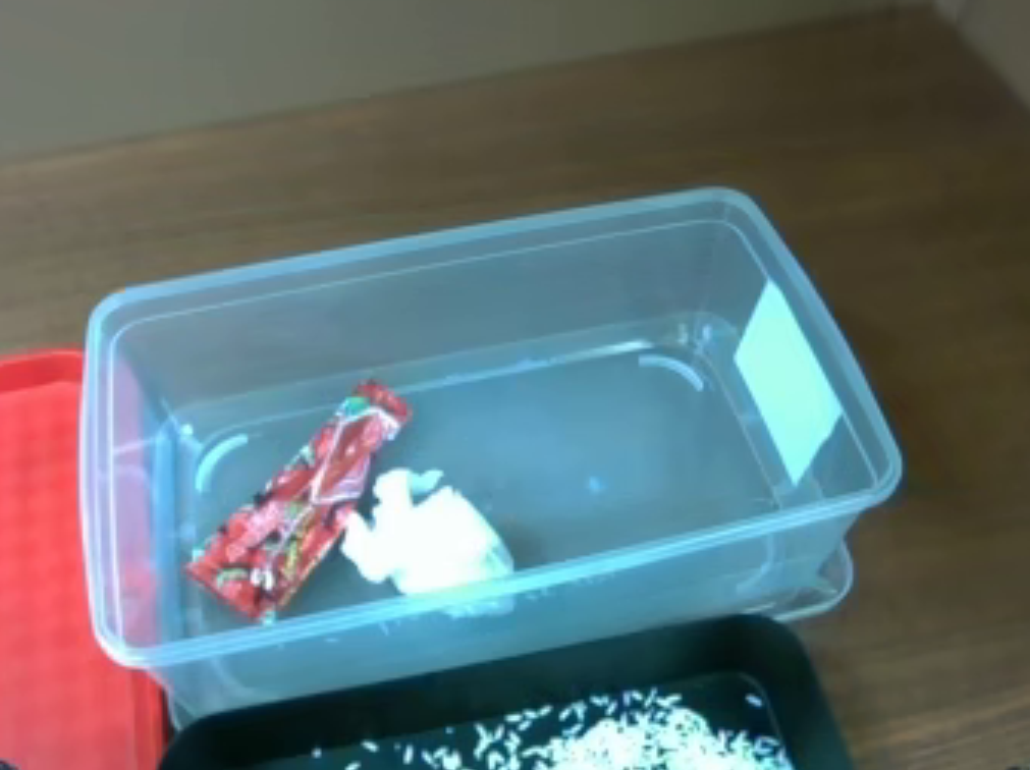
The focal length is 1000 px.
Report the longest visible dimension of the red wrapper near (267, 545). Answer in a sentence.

It's about 12.9 cm long.

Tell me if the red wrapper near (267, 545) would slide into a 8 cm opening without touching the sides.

Yes

